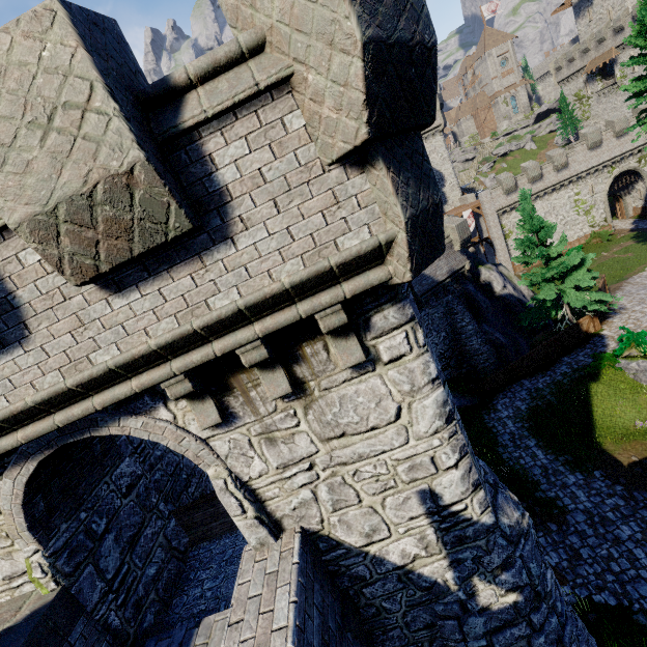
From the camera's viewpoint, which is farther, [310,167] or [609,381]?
[609,381]

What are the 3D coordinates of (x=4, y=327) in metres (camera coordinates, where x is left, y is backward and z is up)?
(3.41, -3.57, -0.04)

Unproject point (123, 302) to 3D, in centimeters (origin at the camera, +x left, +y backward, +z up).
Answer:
(211, -351, 23)

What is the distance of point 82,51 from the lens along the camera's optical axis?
2.48m

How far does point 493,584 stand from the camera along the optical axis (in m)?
5.22

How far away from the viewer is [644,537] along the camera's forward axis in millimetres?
11969

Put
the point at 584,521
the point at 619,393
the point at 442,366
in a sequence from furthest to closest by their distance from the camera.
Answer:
1. the point at 442,366
2. the point at 619,393
3. the point at 584,521

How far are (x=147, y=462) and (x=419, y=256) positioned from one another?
9.87 meters

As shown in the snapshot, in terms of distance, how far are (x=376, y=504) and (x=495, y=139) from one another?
89891 mm

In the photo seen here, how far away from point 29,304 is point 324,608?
5.19m

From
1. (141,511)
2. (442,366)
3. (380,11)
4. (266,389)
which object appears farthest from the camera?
(442,366)

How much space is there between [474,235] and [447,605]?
46569 mm

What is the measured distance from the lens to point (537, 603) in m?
5.45

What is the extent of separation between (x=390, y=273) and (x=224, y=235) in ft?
5.77

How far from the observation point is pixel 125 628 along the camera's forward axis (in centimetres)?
557

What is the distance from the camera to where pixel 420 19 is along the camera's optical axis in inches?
119

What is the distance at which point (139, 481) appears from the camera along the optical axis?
23.2 feet

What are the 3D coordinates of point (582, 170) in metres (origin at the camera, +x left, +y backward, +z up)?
(-29.63, -37.70, 17.53)

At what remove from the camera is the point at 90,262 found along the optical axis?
3.10 metres

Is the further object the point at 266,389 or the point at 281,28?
the point at 266,389

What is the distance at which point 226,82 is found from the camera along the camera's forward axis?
299 centimetres

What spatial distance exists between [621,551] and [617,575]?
37.1 inches
